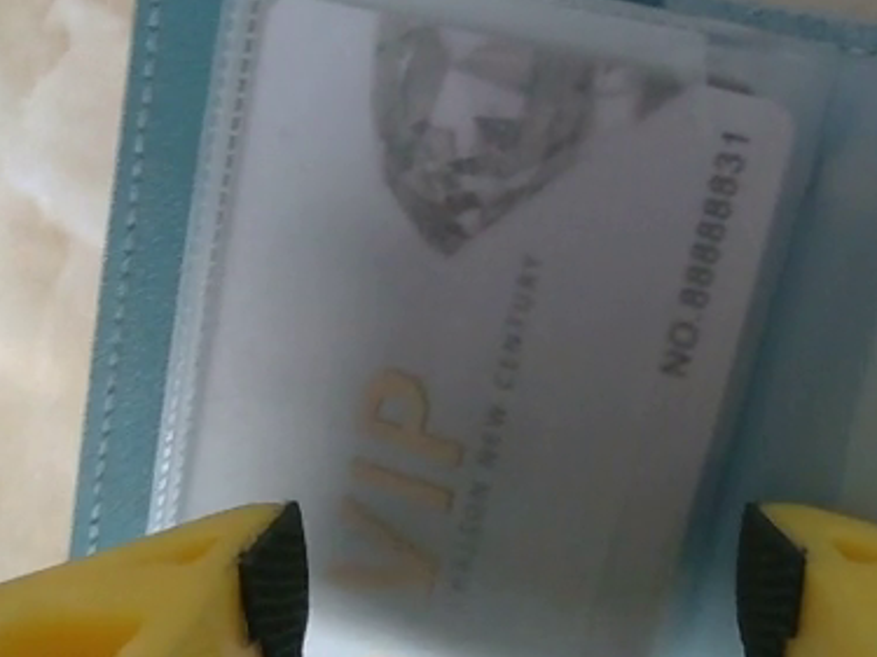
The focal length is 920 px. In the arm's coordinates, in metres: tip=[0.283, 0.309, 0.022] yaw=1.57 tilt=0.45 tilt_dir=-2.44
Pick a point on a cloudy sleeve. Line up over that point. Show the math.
Cloudy sleeve: pixel (274, 17)
Going straight down, the gripper lands at: (536, 532)
Gap right in the picture ≈ -0.028 m
Gap up in the picture ≈ 0.054 m
Picture right, in the arm's axes = (cos(yaw), sin(yaw)) = (cos(1.57), sin(1.57)) = (0.001, 1.000)
Picture up, in the arm's axes = (-sin(yaw), cos(yaw)) = (-1.000, 0.001)
Move = gap right * picture right + gap up * picture up = -0.028 * (0.001, 1.000) + 0.054 * (-1.000, 0.001) = (-0.054, -0.028) m
New position = tip + move = (0.283, 0.309) + (-0.054, -0.028) = (0.229, 0.281) m
Length of the move = sqrt((-0.054)^2 + (-0.028)^2) = 0.061 m
Lined up before the move (within 0.02 m)? 0.061 >= 0.02, so no
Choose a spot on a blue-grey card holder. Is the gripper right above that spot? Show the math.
Blue-grey card holder: pixel (148, 213)
Going straight down, the gripper lands at: (536, 532)
Gap right in the picture ≈ -0.050 m
Gap up in the picture ≈ 0.032 m
Picture right, in the arm's axes = (cos(yaw), sin(yaw)) = (cos(1.57), sin(1.57)) = (0.001, 1.000)
Picture up, in the arm's axes = (-sin(yaw), cos(yaw)) = (-1.000, 0.001)
Move = gap right * picture right + gap up * picture up = -0.050 * (0.001, 1.000) + 0.032 * (-1.000, 0.001) = (-0.032, -0.050) m
New position = tip + move = (0.283, 0.309) + (-0.032, -0.050) = (0.251, 0.259) m
Length of the move = sqrt((-0.032)^2 + (-0.050)^2) = 0.059 m
Lined up (within 0.02 m)? 0.059 >= 0.02, so no
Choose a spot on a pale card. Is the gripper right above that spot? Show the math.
Pale card: pixel (522, 307)
Going straight down, the gripper lands at: (536, 532)
Gap right in the picture ≈ -0.001 m
Gap up in the picture ≈ 0.024 m
Picture right, in the arm's axes = (cos(yaw), sin(yaw)) = (cos(1.57), sin(1.57)) = (0.001, 1.000)
Picture up, in the arm's axes = (-sin(yaw), cos(yaw)) = (-1.000, 0.001)
Move = gap right * picture right + gap up * picture up = -0.001 * (0.001, 1.000) + 0.024 * (-1.000, 0.001) = (-0.024, -0.001) m
New position = tip + move = (0.283, 0.309) + (-0.024, -0.001) = (0.259, 0.308) m
Length of the move = sqrt((-0.024)^2 + (-0.001)^2) = 0.024 m
Lined up (within 0.02 m)? 0.024 >= 0.02, so no
